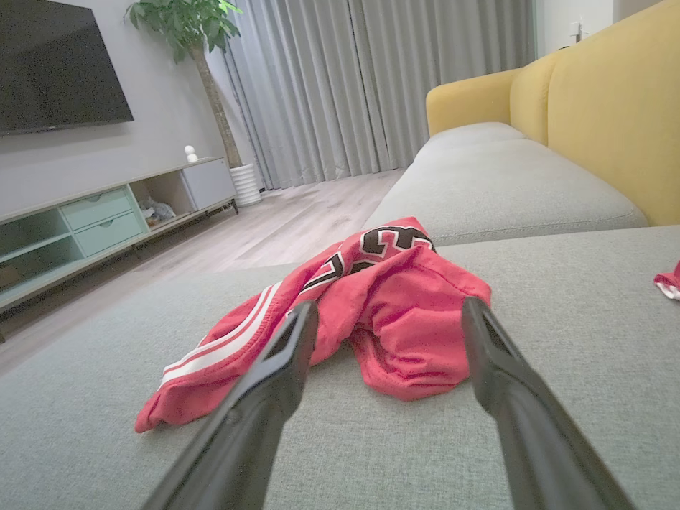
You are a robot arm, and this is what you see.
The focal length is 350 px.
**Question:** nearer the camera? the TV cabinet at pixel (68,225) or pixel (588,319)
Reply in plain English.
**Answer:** Of the TV cabinet at pixel (68,225) and pixel (588,319), the lower depth value goes to pixel (588,319).

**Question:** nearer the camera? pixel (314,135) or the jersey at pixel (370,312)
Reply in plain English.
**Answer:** Of pixel (314,135) and the jersey at pixel (370,312), the lower depth value goes to the jersey at pixel (370,312).

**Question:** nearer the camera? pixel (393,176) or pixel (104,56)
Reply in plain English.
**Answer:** Of pixel (393,176) and pixel (104,56), the lower depth value goes to pixel (104,56).

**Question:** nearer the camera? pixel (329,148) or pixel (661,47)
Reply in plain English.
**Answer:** Of pixel (329,148) and pixel (661,47), the lower depth value goes to pixel (661,47).

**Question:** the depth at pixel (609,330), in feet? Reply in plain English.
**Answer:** In this image, the depth of pixel (609,330) is roughly 0.8 feet.

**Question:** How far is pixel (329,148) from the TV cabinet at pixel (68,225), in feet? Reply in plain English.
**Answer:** The distance of pixel (329,148) from the TV cabinet at pixel (68,225) is about 8.4 feet.

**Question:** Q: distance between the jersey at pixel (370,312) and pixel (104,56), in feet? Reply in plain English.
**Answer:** The straight-line distance between the jersey at pixel (370,312) and pixel (104,56) is 10.3 feet.

